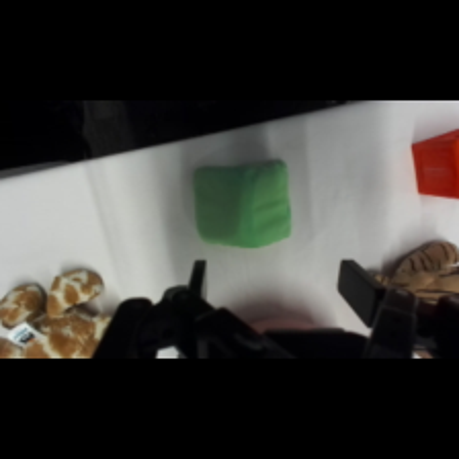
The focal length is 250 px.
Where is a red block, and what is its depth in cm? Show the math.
Pixel: (435, 160)
Edge pixels: (436, 138), (436, 195)
Span in pixels = 195 − 138 = 57 px
Real span ≈ 5.6 cm
Depth = focal length × real span / span in pixels = 250 × 5.6 / 57 = 24.6 cm
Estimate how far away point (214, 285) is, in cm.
28.5
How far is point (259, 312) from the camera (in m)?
0.29
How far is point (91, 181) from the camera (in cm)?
25.4
